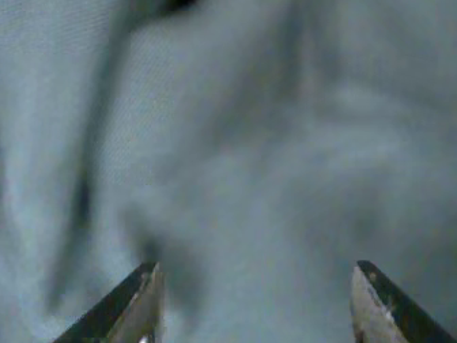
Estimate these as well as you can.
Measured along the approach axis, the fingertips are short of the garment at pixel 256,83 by 0.08 m.
